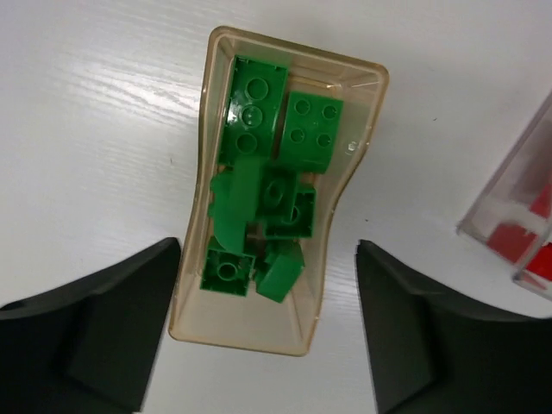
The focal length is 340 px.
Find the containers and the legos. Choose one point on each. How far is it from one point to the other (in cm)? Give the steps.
Containers: at (250, 326), depth ≈ 20.8 cm
Legos: at (304, 131), depth ≈ 19.4 cm
Offset across the image ≈ 12.1 cm
Depth offset = 20.8 − 19.4 = 1.4 cm
Total distance = √(offset across the image² + depth offset²) = √(12.1² + 1.4²) = 12.2 cm
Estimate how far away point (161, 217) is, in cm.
23.1
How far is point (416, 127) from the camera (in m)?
0.220
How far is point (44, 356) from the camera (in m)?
0.067
